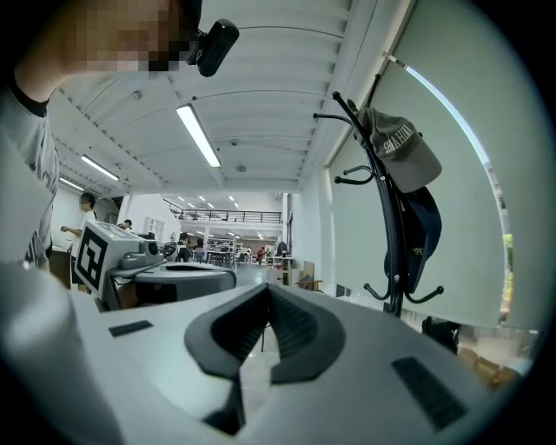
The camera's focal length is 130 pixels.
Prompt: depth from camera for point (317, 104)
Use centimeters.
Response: 127.1 cm

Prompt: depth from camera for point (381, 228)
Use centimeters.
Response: 89.7 cm

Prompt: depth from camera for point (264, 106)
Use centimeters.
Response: 135.4 cm

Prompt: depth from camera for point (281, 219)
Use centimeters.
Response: 352.7 cm

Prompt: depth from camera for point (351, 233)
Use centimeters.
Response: 134.3 cm

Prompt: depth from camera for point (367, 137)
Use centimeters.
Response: 25.7 cm

